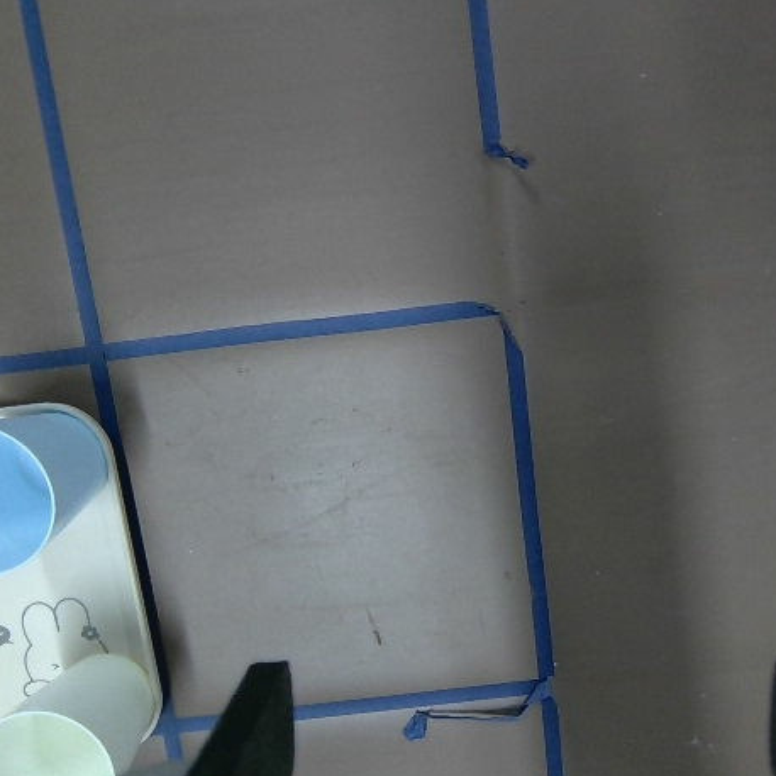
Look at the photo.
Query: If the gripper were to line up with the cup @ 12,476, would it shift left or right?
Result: left
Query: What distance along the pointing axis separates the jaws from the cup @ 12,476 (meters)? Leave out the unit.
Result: 0.291
